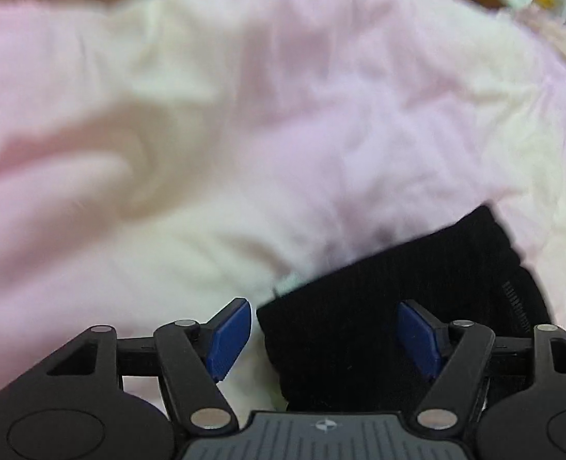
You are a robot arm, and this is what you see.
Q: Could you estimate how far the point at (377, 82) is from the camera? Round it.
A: 11 inches
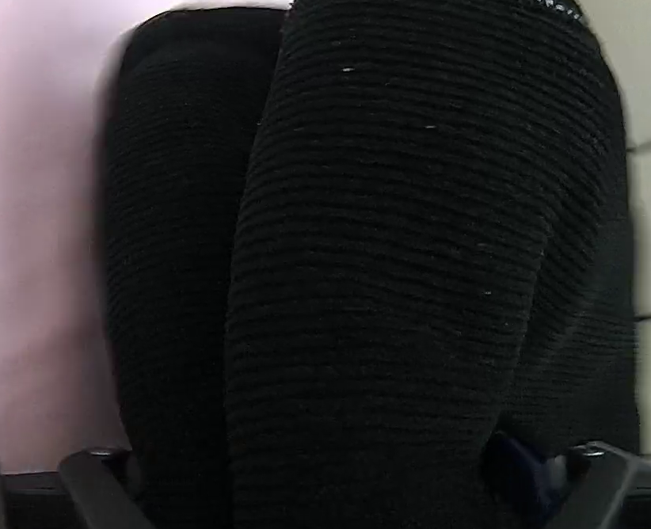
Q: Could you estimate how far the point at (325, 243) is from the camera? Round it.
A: 3 inches
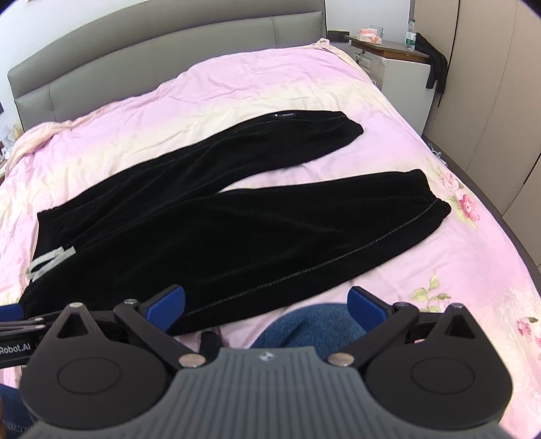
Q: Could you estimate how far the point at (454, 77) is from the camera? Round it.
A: 45 inches
